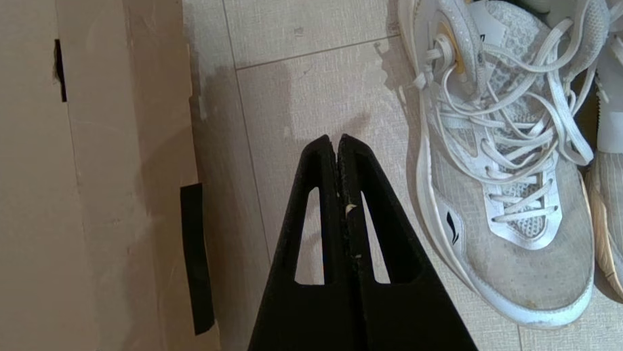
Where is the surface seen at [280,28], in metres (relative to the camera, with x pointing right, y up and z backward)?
(-0.027, 0.132, -0.389)

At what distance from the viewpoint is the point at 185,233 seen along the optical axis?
1.095 ft

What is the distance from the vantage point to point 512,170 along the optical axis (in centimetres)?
30.6

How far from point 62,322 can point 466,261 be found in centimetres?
29.5

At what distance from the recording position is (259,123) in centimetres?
40.0

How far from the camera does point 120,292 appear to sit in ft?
1.007

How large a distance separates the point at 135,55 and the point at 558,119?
28.1cm

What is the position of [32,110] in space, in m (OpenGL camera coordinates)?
(-0.189, 0.044, -0.290)

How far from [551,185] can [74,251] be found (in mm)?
330

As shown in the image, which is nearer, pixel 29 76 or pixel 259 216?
pixel 29 76

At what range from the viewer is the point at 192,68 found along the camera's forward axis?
404 millimetres

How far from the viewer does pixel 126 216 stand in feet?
1.000

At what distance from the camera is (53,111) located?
0.952ft

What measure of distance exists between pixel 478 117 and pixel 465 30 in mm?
66

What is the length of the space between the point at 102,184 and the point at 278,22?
204mm

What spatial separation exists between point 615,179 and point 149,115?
0.327m

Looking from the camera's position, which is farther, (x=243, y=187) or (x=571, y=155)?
(x=243, y=187)

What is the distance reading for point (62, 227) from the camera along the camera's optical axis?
0.295m

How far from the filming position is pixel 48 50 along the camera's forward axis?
0.288 m

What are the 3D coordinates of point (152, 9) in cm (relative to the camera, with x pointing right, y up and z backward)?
(-11.5, 11.9, -31.0)
